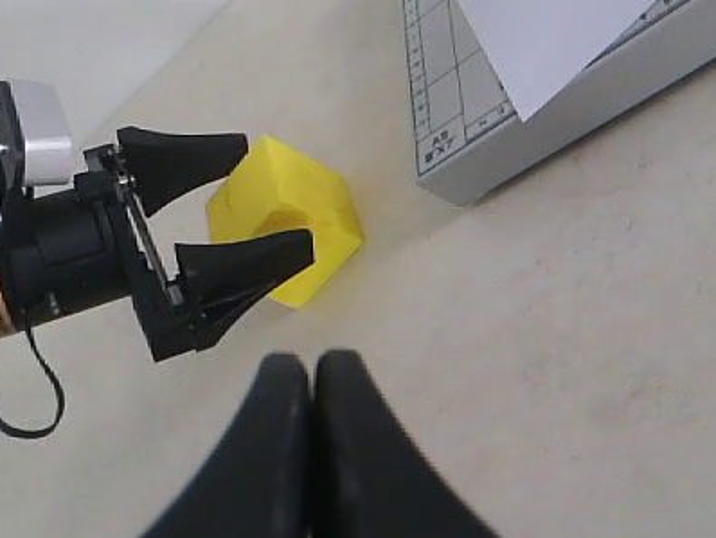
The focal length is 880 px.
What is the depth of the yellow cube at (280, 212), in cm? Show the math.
Physical size ≈ 8.1 cm
Edge pixels: (236, 170), (340, 268)
Size in the image = √((340 − 236)² + (268 − 170)²) = 143 px
Distance = focal length × physical size ÷ size in the image = 880 × 8.1 ÷ 143 = 49.8 cm
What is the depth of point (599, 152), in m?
0.38
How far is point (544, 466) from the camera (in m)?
0.34
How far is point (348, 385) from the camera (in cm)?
10.5
